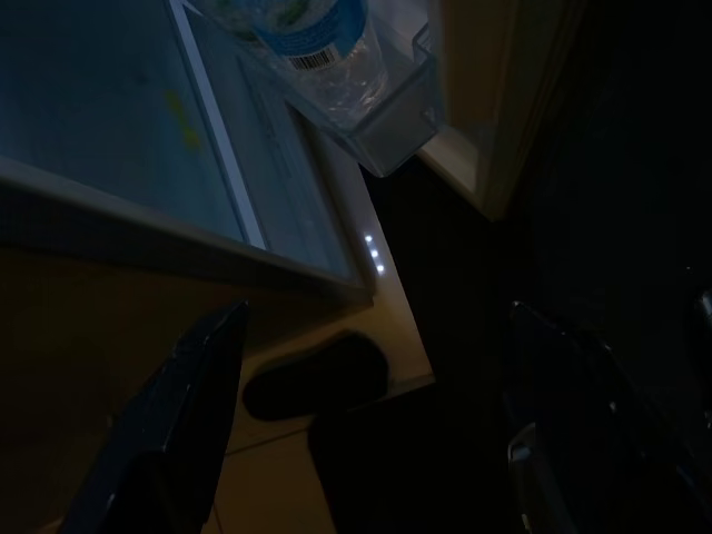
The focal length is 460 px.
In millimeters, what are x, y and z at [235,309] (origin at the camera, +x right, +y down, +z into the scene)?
(-28, 10, 101)

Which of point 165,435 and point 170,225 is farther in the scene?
point 170,225

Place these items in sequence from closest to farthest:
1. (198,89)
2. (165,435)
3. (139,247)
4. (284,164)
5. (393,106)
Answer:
(165,435)
(139,247)
(393,106)
(198,89)
(284,164)

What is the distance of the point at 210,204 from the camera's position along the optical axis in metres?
0.330

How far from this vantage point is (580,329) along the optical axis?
9.0cm

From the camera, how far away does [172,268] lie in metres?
0.215

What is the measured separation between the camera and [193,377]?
0.076 m

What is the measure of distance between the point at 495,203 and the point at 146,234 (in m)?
0.401

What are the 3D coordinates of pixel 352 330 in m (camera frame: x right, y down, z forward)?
(-0.011, 0.096, 0.667)

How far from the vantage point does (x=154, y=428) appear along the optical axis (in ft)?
0.220

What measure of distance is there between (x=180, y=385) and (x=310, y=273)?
0.320 meters

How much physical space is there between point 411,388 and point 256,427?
24.7 cm

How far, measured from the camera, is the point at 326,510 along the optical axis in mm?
663

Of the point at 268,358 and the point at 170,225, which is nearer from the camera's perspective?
the point at 170,225

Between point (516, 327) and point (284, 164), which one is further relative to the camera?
point (284, 164)

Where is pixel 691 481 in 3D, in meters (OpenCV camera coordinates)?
(0.046, 0.030, 0.062)

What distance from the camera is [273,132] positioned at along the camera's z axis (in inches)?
21.88

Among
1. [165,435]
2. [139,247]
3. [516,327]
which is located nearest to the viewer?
[165,435]

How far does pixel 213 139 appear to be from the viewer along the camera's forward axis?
374 mm

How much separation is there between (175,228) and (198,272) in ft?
0.120

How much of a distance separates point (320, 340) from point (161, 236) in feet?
1.626

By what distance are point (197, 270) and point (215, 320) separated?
151 mm

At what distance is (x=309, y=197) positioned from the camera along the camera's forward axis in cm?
58.1
